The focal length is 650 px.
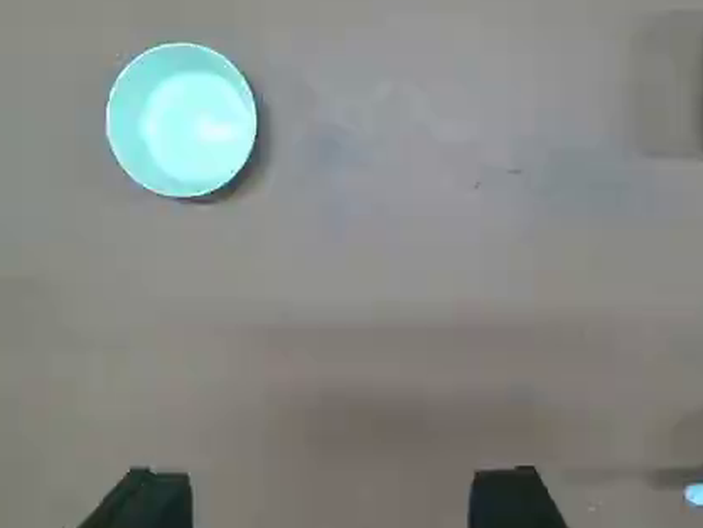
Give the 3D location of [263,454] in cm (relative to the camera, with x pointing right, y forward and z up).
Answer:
(-7.8, 58.0, -17.0)

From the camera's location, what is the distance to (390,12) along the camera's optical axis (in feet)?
1.77

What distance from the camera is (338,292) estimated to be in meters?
0.56

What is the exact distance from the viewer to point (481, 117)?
0.54 m

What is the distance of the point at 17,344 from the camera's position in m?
0.59

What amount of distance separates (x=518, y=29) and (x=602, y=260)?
205 millimetres

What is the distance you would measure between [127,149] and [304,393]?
252mm

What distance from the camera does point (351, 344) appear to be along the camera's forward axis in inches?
22.29

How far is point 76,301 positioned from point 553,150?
0.43 metres

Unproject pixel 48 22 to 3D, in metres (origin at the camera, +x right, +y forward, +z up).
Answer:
(-0.255, 0.560, 0.203)

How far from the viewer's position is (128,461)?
23.14 inches

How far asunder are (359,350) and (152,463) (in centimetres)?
21.3

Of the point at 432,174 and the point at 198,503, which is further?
the point at 198,503

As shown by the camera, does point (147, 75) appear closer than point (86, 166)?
Yes

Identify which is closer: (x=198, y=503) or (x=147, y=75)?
(x=147, y=75)

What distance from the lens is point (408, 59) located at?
543 mm

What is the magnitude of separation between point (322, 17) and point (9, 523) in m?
0.53

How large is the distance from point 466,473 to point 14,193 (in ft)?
1.52

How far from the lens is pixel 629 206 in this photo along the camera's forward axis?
0.54 metres

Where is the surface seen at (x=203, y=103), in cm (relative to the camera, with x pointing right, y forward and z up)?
(-12.3, 55.2, 13.4)

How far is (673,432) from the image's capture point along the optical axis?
21.83 inches
